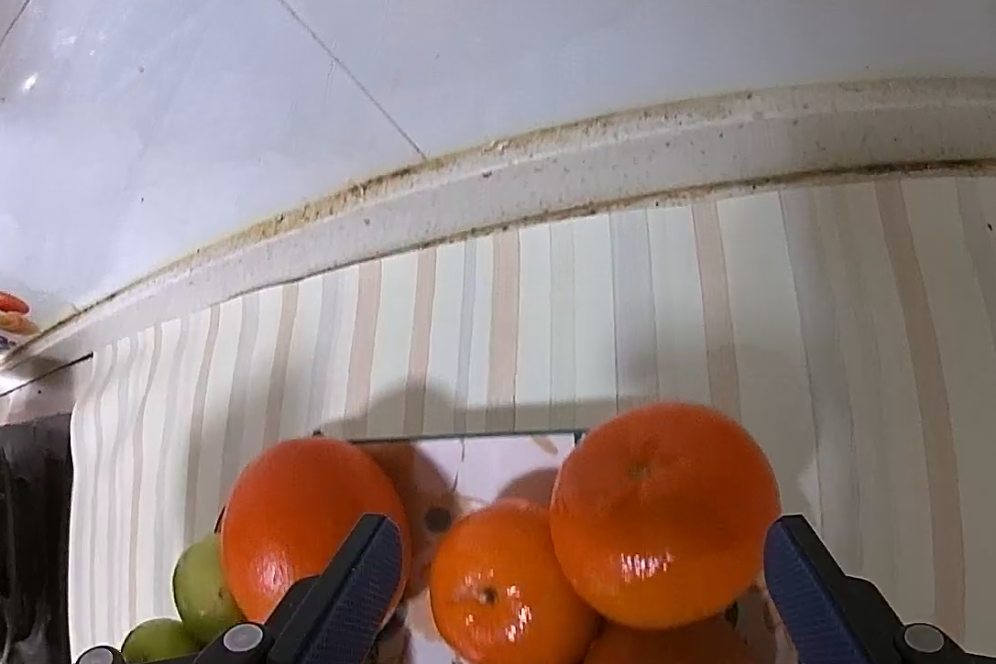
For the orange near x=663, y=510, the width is 62 mm.
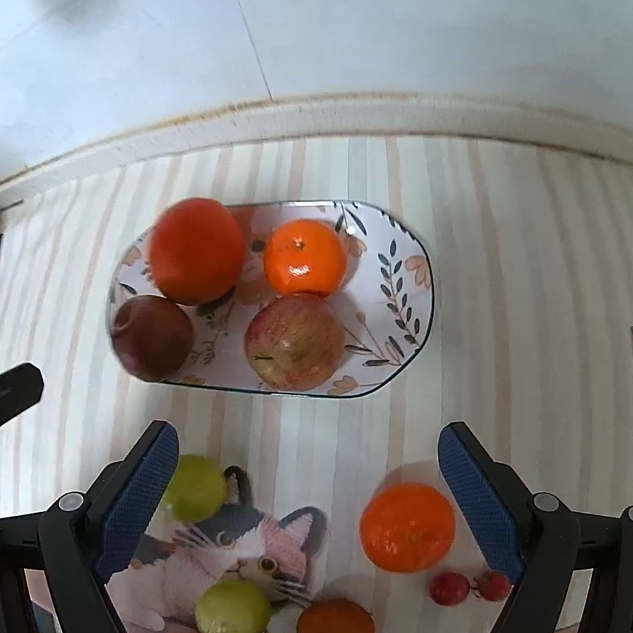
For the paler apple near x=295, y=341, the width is 62 mm.
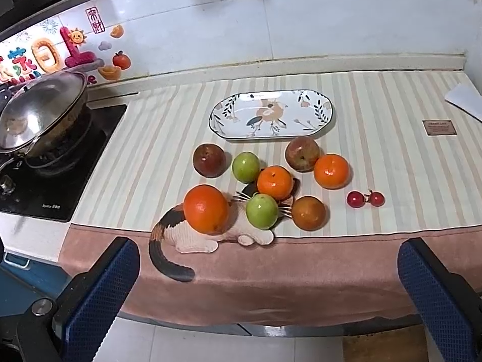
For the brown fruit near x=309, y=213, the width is 62 mm.
